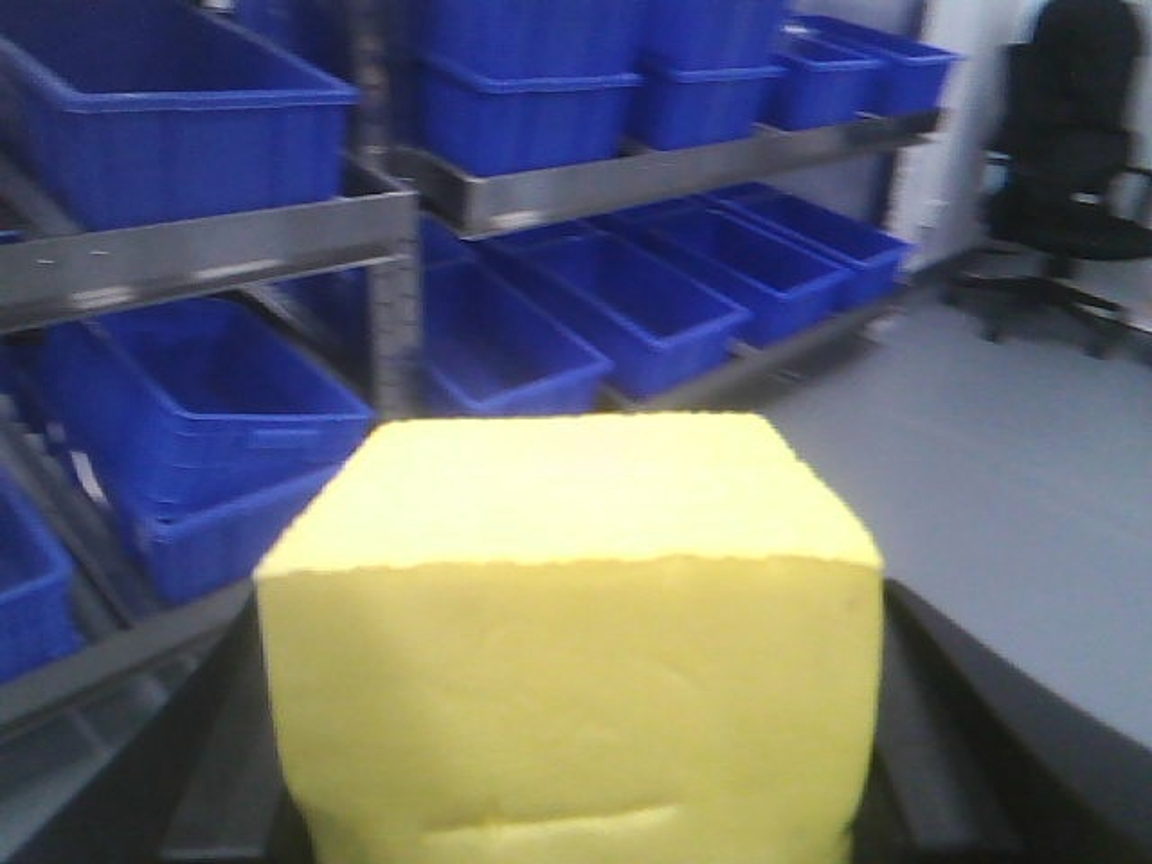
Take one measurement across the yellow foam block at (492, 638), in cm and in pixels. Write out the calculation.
True size ≈ 5.9 cm
Opposite edges: (261, 638), (882, 638)
Size in the image = 882 − 261 = 621 px
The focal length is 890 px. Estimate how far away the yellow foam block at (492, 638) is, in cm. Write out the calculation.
Depth = focal length × true size ÷ size in the image = 890 × 5.9 ÷ 621 = 8.5 cm
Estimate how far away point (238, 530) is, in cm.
130.7
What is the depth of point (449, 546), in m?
0.08
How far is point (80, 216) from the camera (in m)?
1.06
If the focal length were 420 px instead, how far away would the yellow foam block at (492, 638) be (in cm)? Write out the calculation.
Depth = focal length × true size ÷ size in the image = 420 × 5.9 ÷ 621 = 4.0 cm
